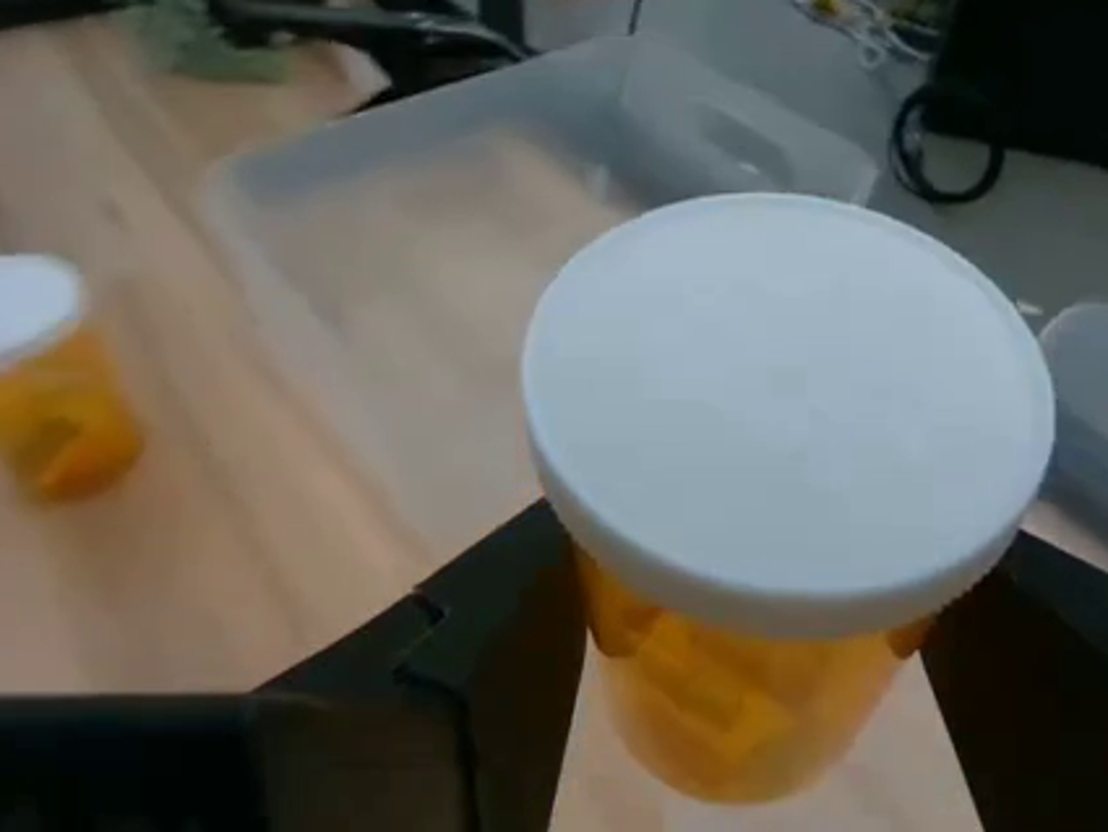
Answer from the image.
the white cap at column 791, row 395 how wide 1.7 inches
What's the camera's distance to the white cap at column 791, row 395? 2.7 inches
